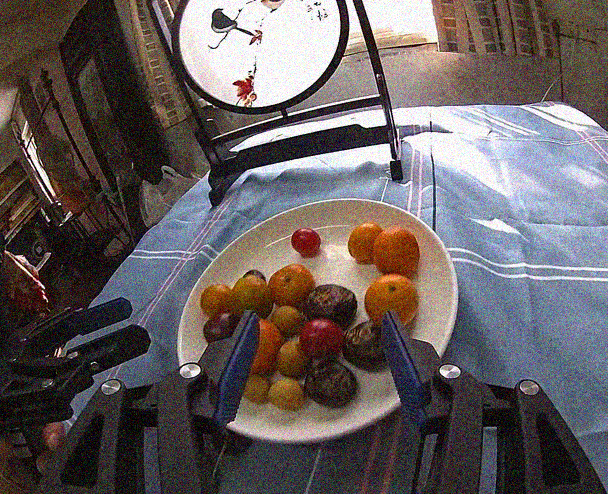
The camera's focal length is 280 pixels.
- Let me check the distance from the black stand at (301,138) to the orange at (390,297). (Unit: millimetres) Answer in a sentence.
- Measured in 3D, the distance from the black stand at (301,138) to the orange at (390,297) is 365 millimetres.
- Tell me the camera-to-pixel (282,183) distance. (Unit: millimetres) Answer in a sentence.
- Pixel (282,183) appears at a camera distance of 480 millimetres.
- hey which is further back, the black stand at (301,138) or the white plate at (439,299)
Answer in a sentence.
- Of the black stand at (301,138) and the white plate at (439,299), the one sitting further away is the black stand.
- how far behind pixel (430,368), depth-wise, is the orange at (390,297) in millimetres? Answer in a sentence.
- The orange at (390,297) is farther from the camera than pixel (430,368) by 110 millimetres.
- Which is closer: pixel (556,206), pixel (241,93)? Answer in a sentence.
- Of pixel (556,206) and pixel (241,93), the camera is closer to pixel (556,206).
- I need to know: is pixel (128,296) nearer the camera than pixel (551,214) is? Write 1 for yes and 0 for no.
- 0
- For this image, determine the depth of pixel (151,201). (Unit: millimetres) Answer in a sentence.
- The camera is separated from pixel (151,201) by 1186 millimetres.
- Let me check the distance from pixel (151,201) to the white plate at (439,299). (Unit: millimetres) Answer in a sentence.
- distance from pixel (151,201) to the white plate at (439,299) is roughly 1311 millimetres
